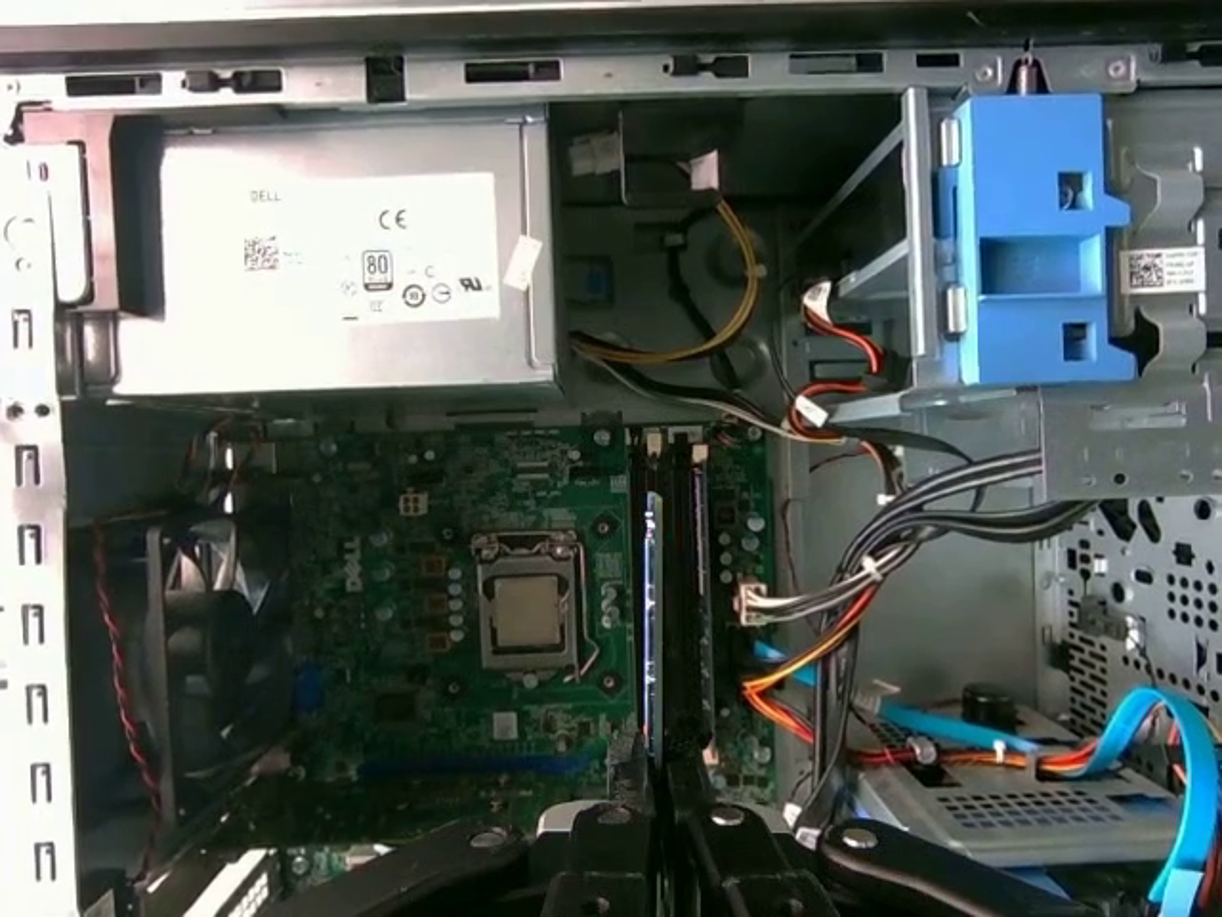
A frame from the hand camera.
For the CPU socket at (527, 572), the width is 4.8 cm.
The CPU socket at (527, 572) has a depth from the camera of 36.1 cm.
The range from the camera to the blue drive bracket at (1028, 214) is 21.2 cm.
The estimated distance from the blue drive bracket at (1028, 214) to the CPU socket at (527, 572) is 24.8 cm.
